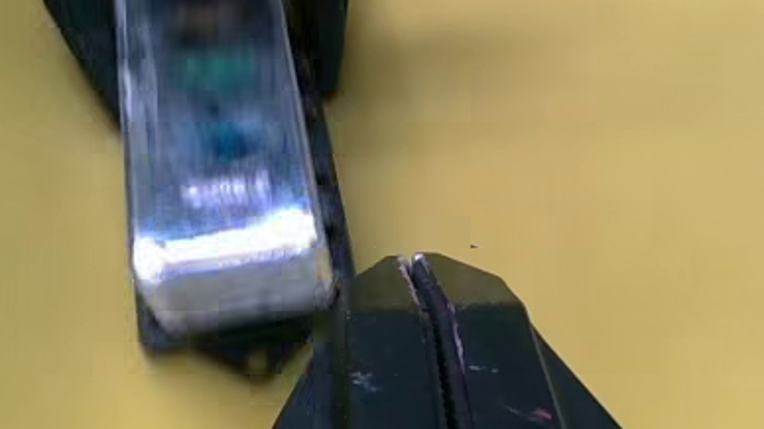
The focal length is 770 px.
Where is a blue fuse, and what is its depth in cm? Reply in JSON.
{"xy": [229, 241], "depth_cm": 15.6}
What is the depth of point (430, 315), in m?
0.076
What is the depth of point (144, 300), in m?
0.157
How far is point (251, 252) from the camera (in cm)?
15.5
